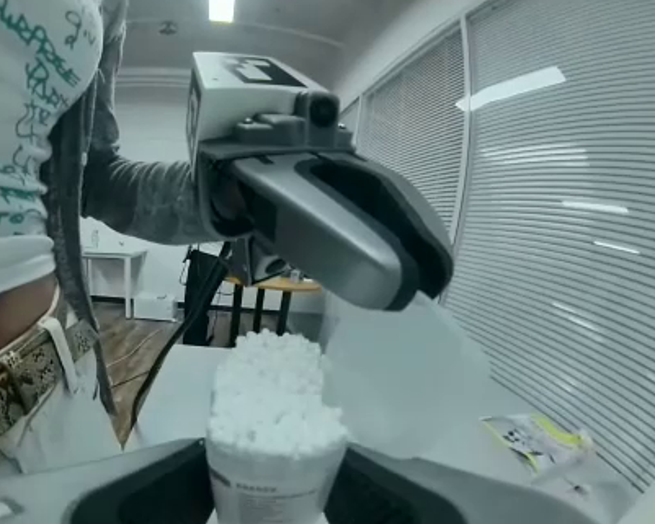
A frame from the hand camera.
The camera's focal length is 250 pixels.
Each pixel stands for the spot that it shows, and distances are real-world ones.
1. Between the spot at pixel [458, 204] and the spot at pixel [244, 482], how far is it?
Taking depth into account, the spot at pixel [244, 482] and the spot at pixel [458, 204] are 126.9 cm apart.
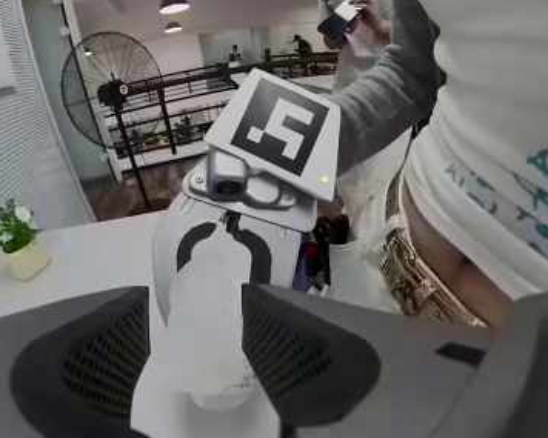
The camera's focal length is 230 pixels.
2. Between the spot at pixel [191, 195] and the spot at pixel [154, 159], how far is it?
Taking depth into account, the spot at pixel [154, 159] and the spot at pixel [191, 195] are 324.5 cm apart.
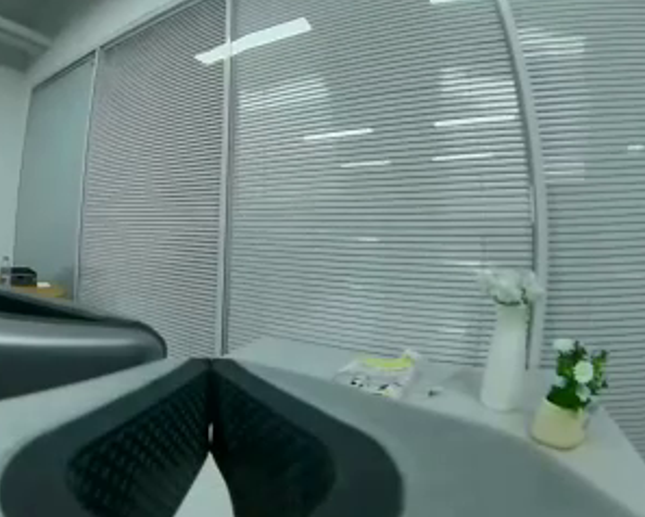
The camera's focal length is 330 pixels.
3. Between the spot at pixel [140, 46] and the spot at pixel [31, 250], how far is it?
Taking depth into account, the spot at pixel [31, 250] and the spot at pixel [140, 46] are 182.4 cm apart.
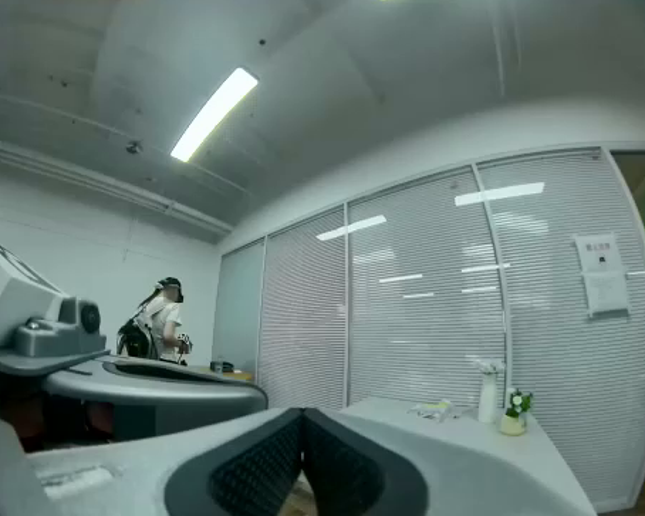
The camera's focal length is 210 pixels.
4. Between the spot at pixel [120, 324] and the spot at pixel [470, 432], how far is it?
Taking depth into account, the spot at pixel [470, 432] and the spot at pixel [120, 324] are 353.1 cm apart.
